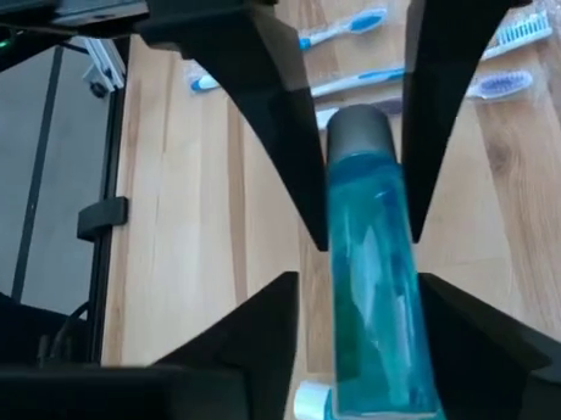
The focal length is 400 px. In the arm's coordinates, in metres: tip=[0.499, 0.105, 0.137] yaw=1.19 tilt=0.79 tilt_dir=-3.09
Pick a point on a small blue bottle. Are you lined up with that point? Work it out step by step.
Small blue bottle: at (383, 393)
Going straight down, the gripper lands at: (358, 288)
Offset right in the image ≈ 0.010 m
Offset up in the image ≈ -0.025 m
Image right, in the arm's axes = (cos(yaw), sin(yaw)) = (cos(1.19), sin(1.19)) = (0.372, 0.928)
Image up, in the arm's axes = (-sin(yaw), cos(yaw)) = (-0.928, 0.372)
Move = offset right · image right + offset up · image up = 0.010 · (0.372, 0.928) + (-0.025) · (-0.928, 0.372) = (0.027, 0.000) m
Goal = tip + move = (0.499, 0.105) + (0.027, 0.000) = (0.526, 0.105) m
Length of the move = √(0.027² + 0.000²) = 0.027 m
Lined up (within 0.02 m)? 0.027 ≥ 0.02, so no
